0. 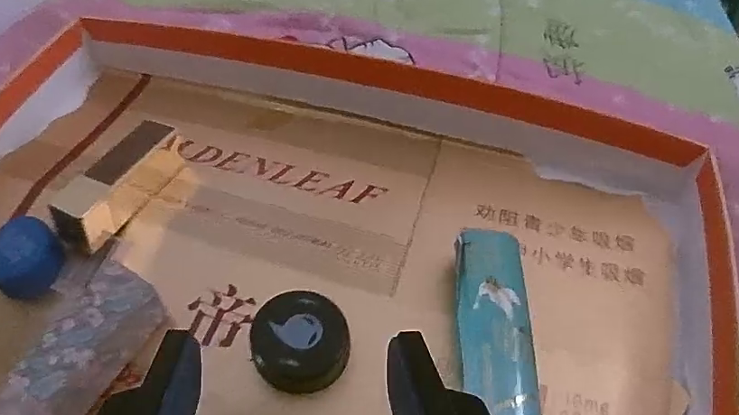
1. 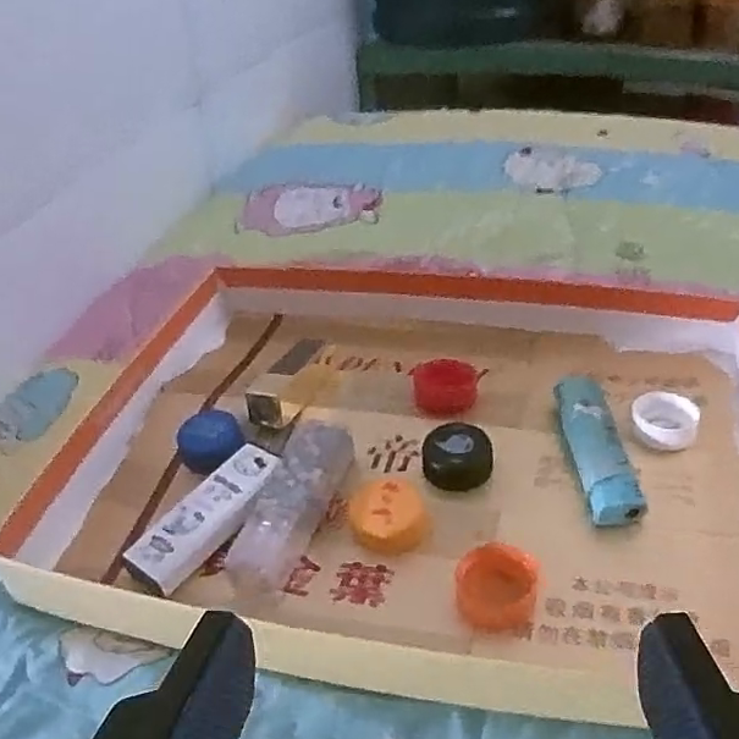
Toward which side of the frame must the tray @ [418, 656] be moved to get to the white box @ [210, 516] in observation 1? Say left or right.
left
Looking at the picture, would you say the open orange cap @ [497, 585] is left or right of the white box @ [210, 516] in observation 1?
right
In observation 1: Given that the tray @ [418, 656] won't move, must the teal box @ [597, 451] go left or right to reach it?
left
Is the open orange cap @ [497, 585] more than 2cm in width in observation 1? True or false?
true
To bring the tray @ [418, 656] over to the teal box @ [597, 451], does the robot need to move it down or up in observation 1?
up
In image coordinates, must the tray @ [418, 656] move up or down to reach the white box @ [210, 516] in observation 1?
up
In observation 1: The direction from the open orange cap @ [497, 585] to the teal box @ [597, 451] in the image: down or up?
up
